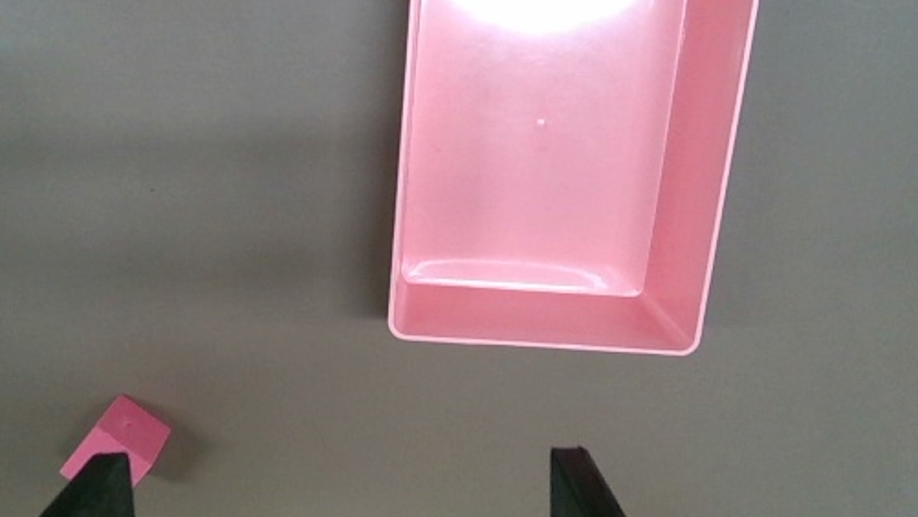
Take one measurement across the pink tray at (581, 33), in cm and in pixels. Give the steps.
Real span ≈ 25.5 cm
Opposite edges: (404, 115), (733, 139)
Span in the image = √((733 − 404)² + (139 − 115)²) = 330 px
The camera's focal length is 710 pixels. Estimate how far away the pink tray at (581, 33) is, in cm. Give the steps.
Depth = focal length × real span ÷ span in the image = 710 × 25.5 ÷ 330 = 54.9 cm
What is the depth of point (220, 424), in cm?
67.5
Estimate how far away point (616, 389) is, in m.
0.66
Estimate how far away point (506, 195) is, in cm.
62.0
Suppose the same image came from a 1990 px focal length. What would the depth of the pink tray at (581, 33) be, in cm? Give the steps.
Depth = focal length × real span ÷ span in the image = 1990 × 25.5 ÷ 330 = 153.8 cm
